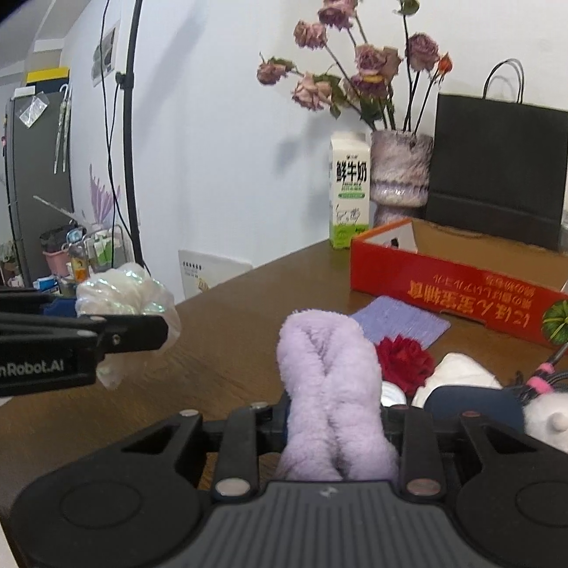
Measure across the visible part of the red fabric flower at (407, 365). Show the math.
Physical size ≈ 5.0 cm
Endpoints: (379, 341), (425, 381)
Size in pixels = sqrt((425 - 379)^2 + (381 - 341)^2) = 61 px
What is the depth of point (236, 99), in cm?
81.1
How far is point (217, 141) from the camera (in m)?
0.910
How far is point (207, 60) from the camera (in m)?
0.792
